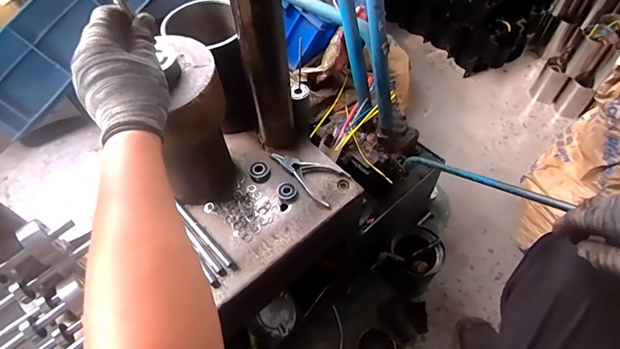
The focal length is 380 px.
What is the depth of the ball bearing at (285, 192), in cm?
60.6
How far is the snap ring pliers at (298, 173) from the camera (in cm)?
62.3
